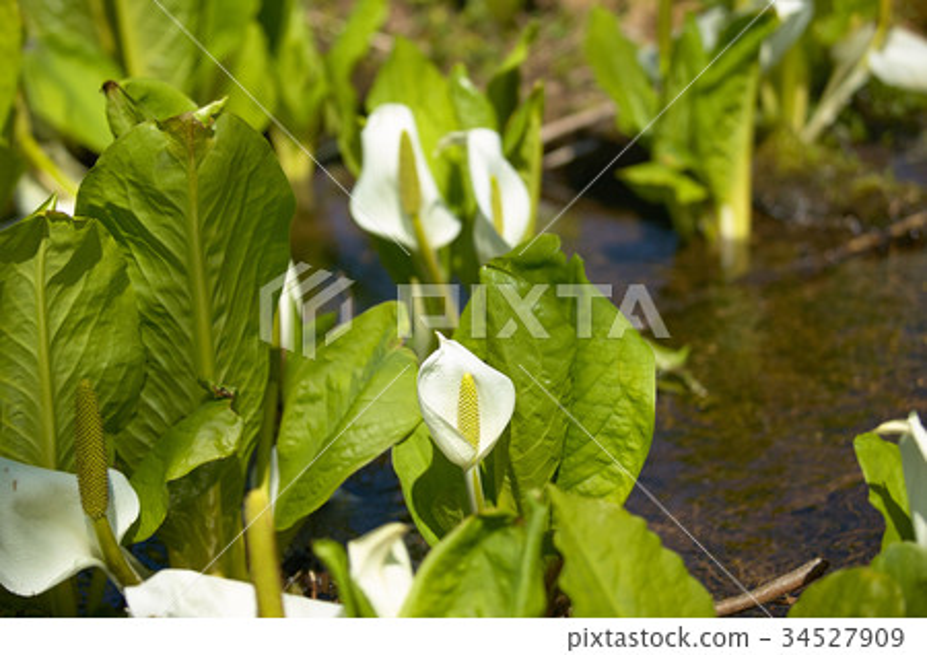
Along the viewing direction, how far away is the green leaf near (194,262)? 122.3 centimeters
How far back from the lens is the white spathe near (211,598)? 109.8 centimeters
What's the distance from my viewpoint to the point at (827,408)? 165.8 centimeters
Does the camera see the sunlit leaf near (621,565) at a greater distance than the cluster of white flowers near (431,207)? no
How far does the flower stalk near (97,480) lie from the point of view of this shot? 109.7 centimeters
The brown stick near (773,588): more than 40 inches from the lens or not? yes
